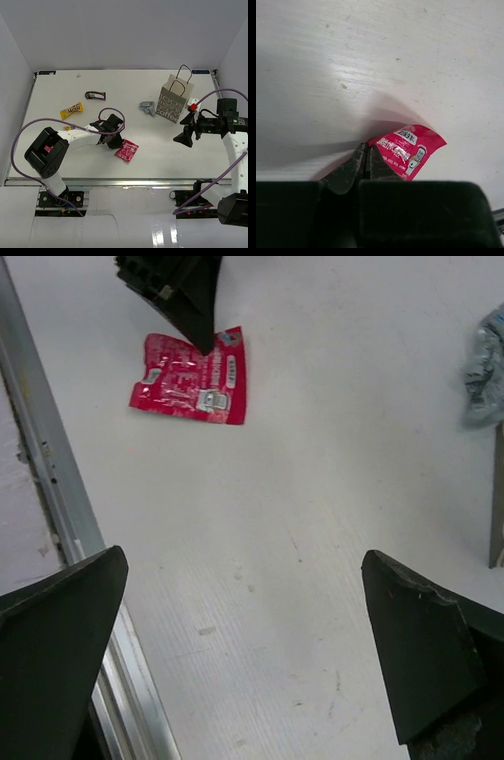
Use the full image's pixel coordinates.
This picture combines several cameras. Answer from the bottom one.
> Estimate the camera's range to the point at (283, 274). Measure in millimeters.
412 millimeters.
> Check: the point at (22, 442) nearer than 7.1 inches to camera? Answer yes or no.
No.
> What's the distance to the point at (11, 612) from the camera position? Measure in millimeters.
87 millimeters.
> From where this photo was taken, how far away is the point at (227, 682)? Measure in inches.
13.3 inches.
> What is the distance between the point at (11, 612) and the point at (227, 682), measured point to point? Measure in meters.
0.281 meters.
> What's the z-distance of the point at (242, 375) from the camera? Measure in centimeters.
38.9 centimeters.
